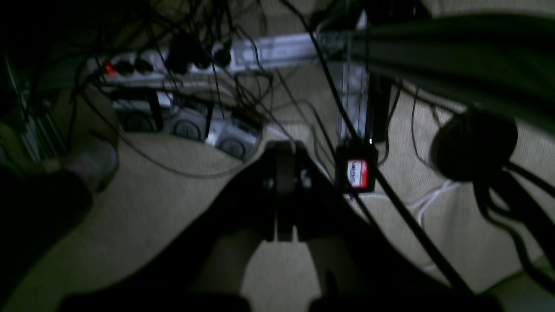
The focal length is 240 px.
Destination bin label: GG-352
### which is deeper the spot at pixel (285,82) or the spot at pixel (108,218)
spot at pixel (108,218)

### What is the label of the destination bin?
GG-352

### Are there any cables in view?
Yes, several cables run across the scene.

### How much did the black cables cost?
The photo can't show what the cables cost.

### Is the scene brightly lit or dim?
Dim

### Looking at this photo, what's the depth of the point at pixel (143,69) (mm)? Just the number.
530

